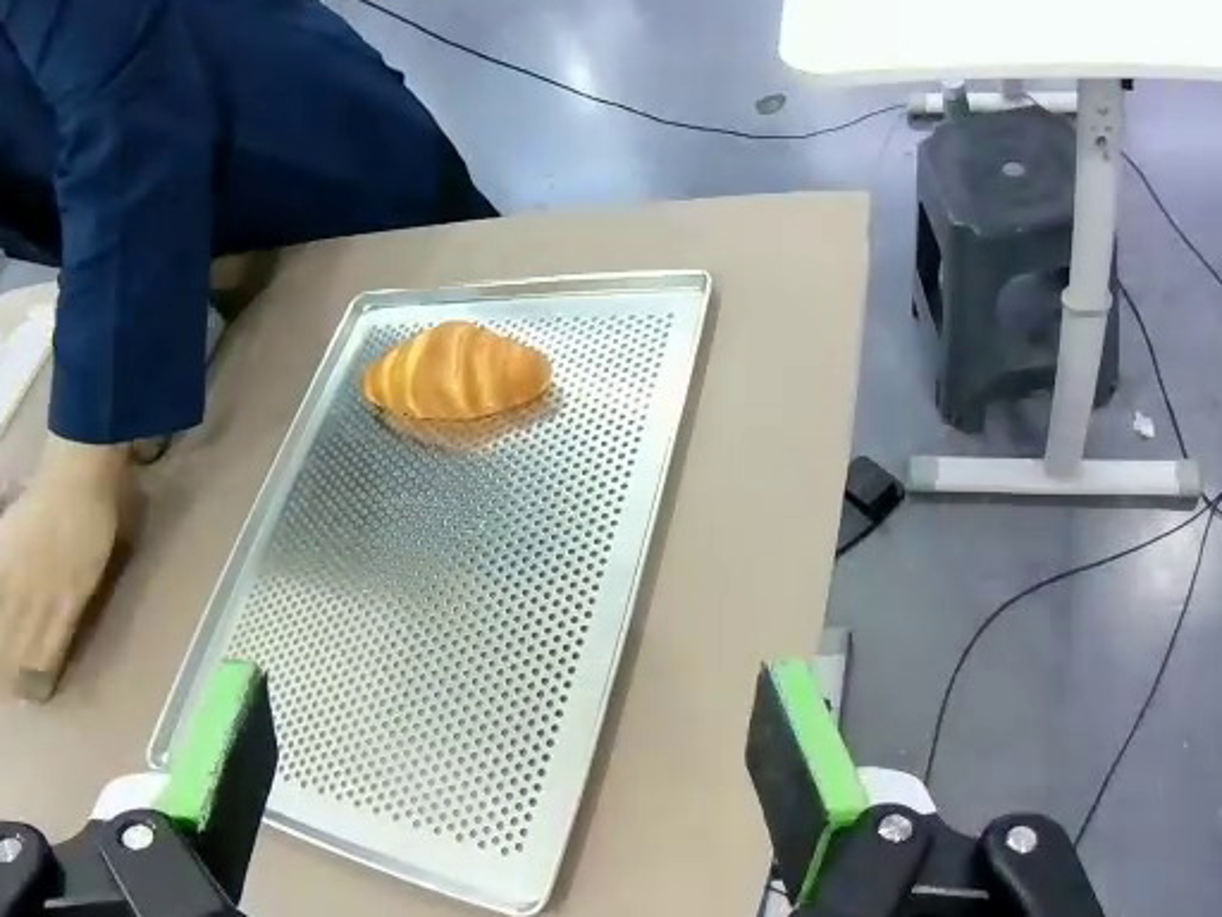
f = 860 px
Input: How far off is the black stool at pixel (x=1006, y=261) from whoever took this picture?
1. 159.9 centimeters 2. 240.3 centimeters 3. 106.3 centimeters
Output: 3
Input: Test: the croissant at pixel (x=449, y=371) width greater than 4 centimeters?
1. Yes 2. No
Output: 1
